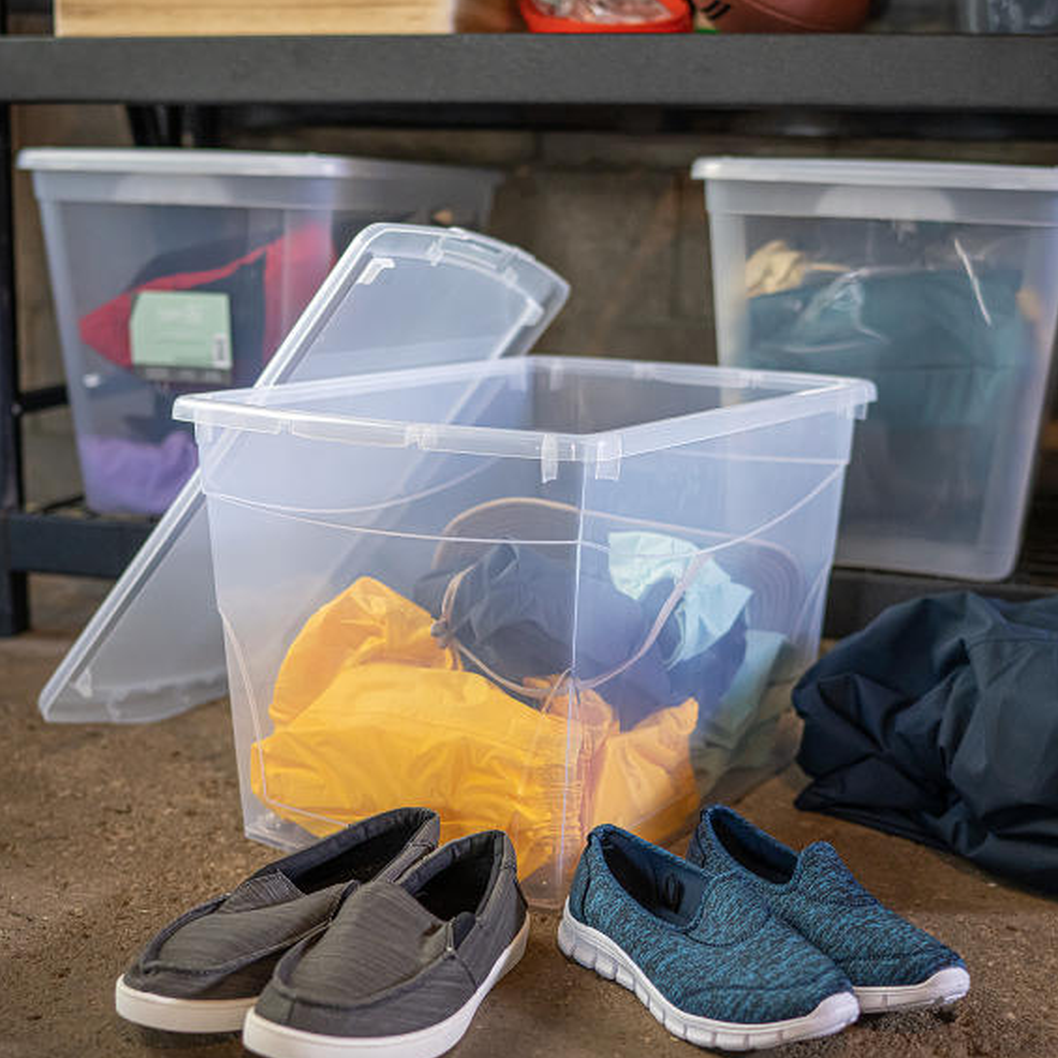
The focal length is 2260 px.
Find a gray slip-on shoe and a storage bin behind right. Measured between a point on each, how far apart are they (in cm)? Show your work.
Gray slip-on shoe: pixel (263, 925), depth ~ 147.7 cm
Storage bin behind right: pixel (909, 330), depth ~ 209.2 cm
Difference in the image plane ~ 68.8 cm
Depth difference = 209.2 - 147.7 = 61.5 cm
Straight-line distance = sqrt(difference in the image plane**2 + depth difference**2) = sqrt(68.8**2 + 61.5**2) = 92.3 cm
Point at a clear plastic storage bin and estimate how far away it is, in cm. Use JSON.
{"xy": [519, 588], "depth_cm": 160.5}
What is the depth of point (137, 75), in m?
2.14
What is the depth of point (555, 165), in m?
2.67
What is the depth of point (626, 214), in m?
2.65
